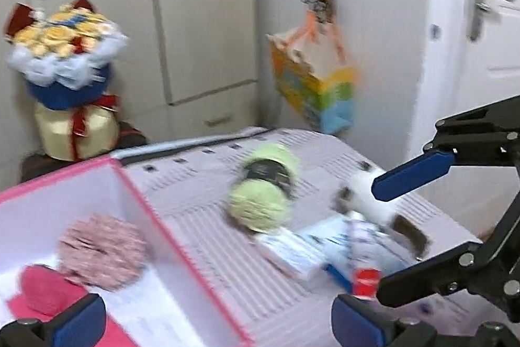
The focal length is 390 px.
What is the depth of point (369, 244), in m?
0.411
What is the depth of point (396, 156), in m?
0.895
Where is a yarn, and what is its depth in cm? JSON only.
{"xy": [258, 204], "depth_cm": 44.0}
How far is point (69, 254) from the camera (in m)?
0.427
